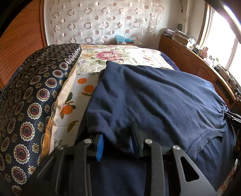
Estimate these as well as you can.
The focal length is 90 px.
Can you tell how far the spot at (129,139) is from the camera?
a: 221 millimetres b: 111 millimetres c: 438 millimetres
b
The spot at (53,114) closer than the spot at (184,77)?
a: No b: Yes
b
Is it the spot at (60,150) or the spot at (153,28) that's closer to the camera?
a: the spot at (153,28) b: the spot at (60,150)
b
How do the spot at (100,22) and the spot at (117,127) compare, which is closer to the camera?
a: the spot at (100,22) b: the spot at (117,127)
b
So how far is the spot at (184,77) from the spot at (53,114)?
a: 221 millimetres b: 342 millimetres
b
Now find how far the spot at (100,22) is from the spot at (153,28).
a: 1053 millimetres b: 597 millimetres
a
